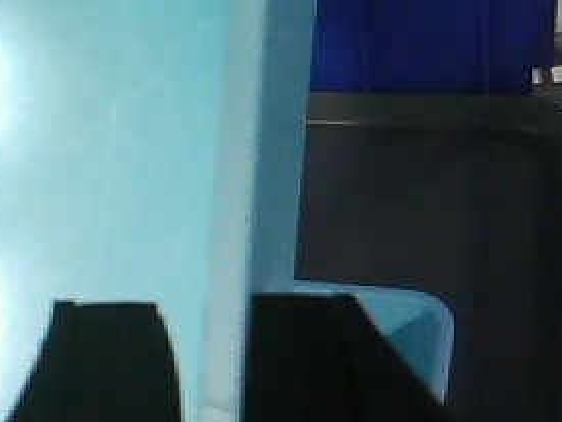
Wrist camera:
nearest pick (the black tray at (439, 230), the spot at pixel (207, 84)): The spot at pixel (207, 84)
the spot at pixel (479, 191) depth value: 541 mm
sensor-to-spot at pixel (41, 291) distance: 215 mm
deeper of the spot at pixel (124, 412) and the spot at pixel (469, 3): The spot at pixel (469, 3)
